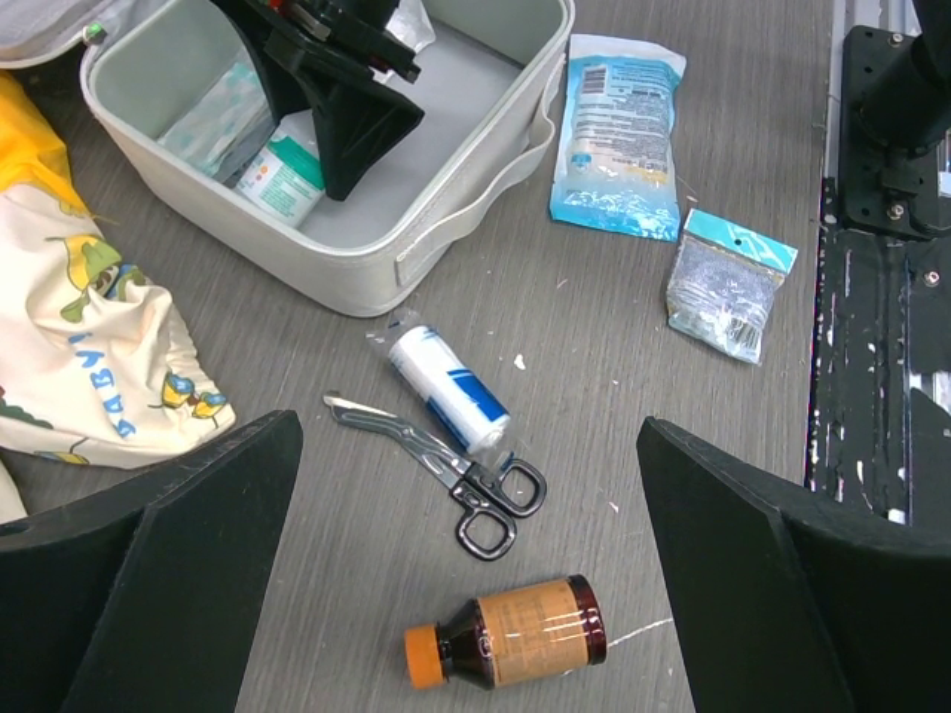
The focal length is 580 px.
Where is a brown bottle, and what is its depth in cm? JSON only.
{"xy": [532, 632], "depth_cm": 28.6}
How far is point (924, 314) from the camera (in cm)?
40.4
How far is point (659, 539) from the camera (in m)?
0.13
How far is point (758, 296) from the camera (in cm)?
39.2
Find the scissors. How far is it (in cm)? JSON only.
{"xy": [470, 483], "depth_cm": 34.7}
